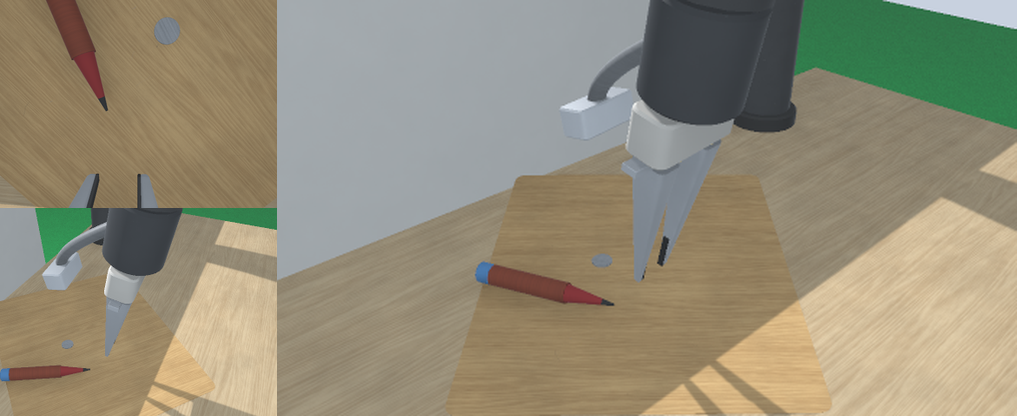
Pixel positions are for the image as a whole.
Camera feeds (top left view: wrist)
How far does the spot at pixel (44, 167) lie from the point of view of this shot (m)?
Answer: 0.163m
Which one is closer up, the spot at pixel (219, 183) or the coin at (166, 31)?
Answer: The coin at (166, 31)
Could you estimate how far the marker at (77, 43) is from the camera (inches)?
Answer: 5.1in
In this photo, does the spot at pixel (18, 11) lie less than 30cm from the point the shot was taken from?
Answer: Yes
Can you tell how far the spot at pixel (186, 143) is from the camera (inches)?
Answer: 6.4in
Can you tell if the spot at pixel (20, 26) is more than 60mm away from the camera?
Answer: Yes
